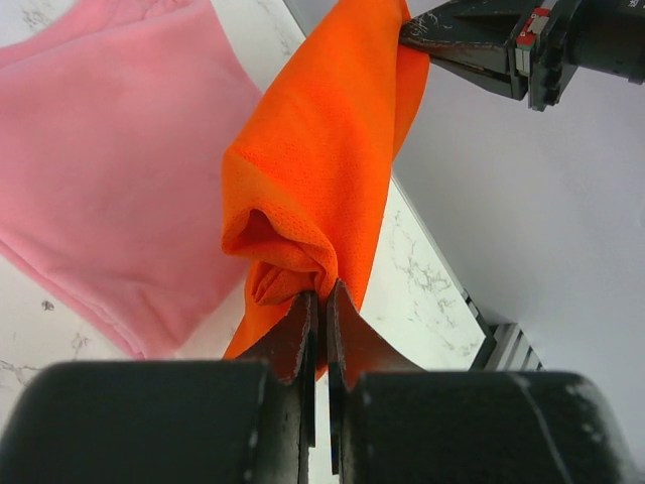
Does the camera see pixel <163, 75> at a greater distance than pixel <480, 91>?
No

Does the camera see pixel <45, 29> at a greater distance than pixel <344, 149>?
Yes

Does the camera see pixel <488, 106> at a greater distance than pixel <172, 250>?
Yes

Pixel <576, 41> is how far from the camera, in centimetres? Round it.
Roughly 21 cm

